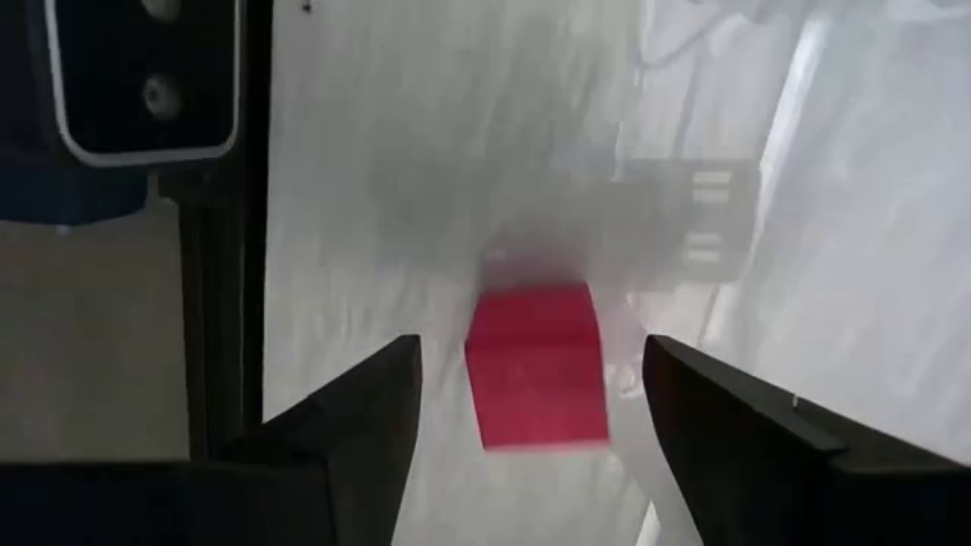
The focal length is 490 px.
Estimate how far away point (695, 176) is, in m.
0.121
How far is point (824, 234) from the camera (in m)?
0.122
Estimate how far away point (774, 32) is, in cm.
10.9
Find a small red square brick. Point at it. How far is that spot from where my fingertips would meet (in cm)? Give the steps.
Where the fingertips would meet: pixel (533, 357), depth ≈ 10.9 cm
Small red square brick: pixel (534, 364), depth ≈ 10.8 cm
Forward = object depth - fingertip depth = 10.8 - 10.9 = -0.1 cm
Right of the fingertips ≈ 0.0 cm
Down from the fingertips ≈ 0.1 cm
Total distance = √(forward² + right² + down²) = √((-0.1)² + 0.0² + 0.1²) = 0.1 cm
